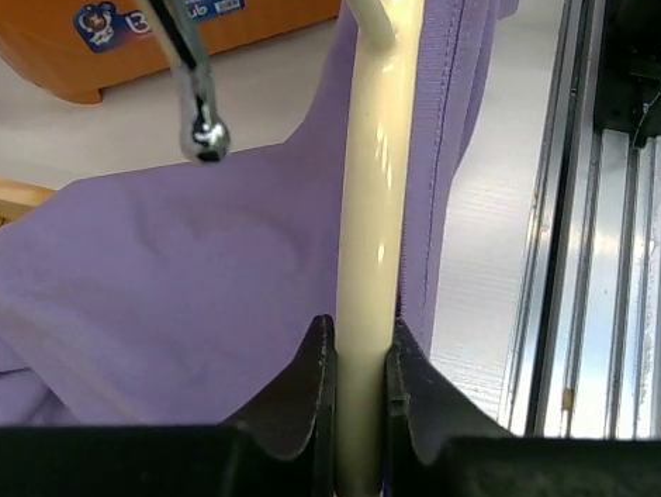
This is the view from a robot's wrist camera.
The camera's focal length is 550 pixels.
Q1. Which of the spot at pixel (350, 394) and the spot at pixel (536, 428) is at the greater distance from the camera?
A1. the spot at pixel (536, 428)

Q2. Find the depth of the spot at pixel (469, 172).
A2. 43.5 cm

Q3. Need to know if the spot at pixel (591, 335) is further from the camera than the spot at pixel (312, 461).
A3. yes

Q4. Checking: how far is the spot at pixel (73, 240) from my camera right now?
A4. 35.2 cm

